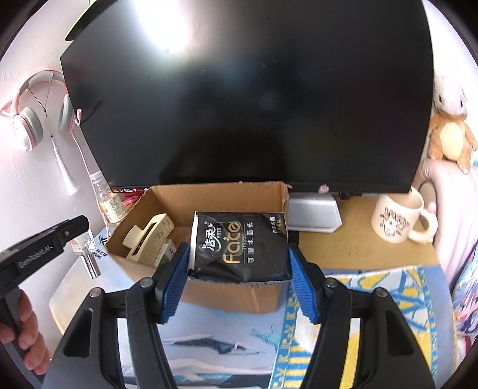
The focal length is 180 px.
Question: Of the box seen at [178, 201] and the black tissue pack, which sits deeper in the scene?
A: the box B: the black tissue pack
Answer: A

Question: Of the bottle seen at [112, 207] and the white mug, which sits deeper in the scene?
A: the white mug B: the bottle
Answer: B

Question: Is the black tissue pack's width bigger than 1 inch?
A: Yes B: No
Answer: A

